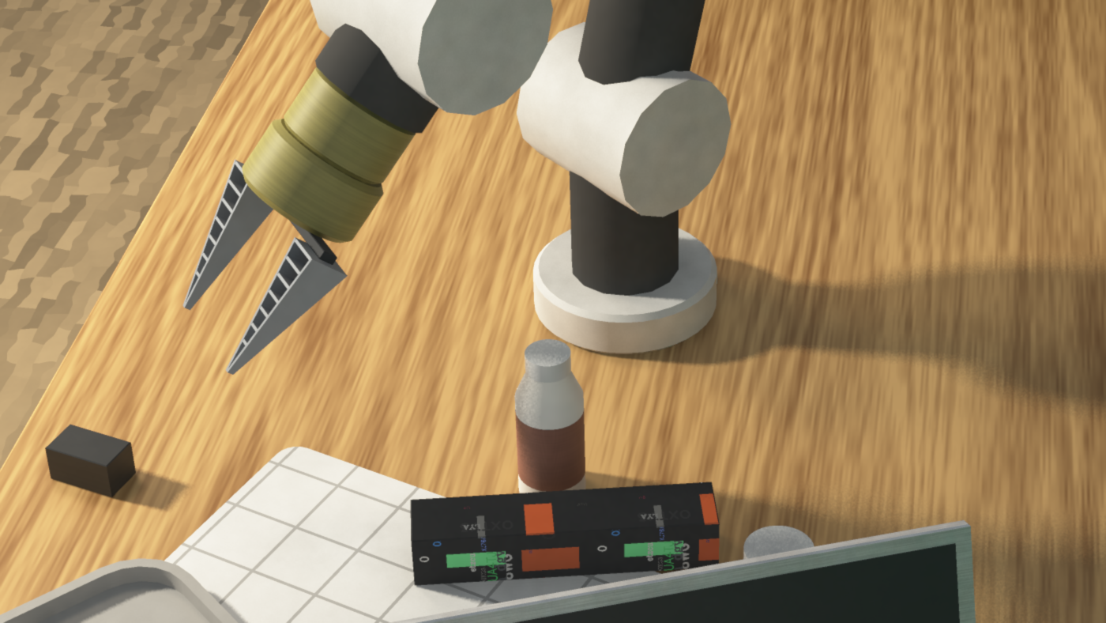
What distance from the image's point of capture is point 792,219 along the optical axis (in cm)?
186.1

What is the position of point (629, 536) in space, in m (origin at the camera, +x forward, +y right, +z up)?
(1.503, 0.048, -0.143)

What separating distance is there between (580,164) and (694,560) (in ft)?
1.001

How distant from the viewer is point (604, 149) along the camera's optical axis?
162.4 cm

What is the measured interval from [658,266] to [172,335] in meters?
0.364

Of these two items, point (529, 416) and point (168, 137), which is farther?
point (168, 137)

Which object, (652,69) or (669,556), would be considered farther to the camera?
(652,69)

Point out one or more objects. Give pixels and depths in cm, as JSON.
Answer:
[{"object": "box", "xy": [564, 533], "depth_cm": 149.8}]

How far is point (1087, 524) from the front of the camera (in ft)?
5.090

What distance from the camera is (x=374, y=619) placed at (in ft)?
4.893

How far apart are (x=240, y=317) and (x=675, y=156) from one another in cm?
36.0

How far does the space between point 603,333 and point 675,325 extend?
5.3cm

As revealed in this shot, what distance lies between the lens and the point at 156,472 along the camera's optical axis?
1622mm

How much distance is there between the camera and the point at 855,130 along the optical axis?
6.464ft

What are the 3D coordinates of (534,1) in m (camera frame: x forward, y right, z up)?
(1.443, -0.011, 0.189)

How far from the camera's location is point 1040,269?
1.794 meters

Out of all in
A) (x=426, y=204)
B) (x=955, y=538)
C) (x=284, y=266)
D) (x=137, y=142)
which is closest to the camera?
(x=955, y=538)

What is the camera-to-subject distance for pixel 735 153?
6.379ft
